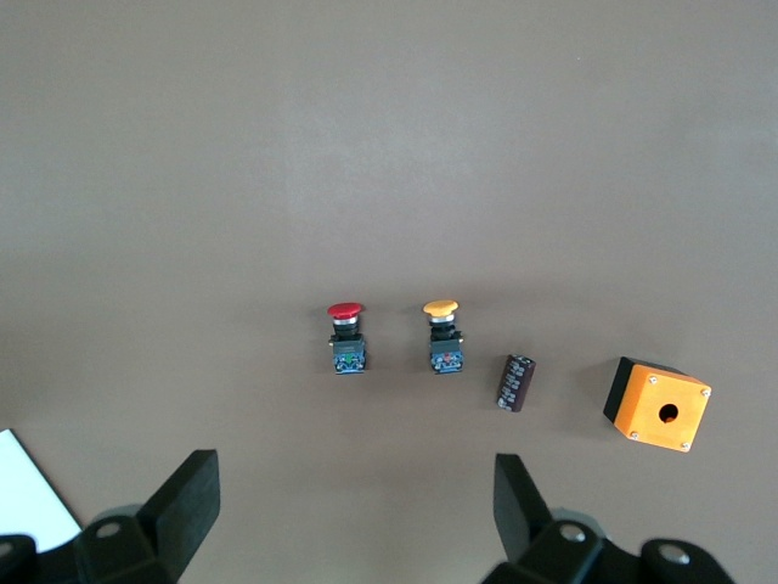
Question: Is the gripper horizontally offset to the right of the yellow button at [439, 309]?
Answer: No.

Question: Keeping the red-capped button at [344, 310] fixed, does the gripper need to slide rightward to come in line with it?
Answer: No.

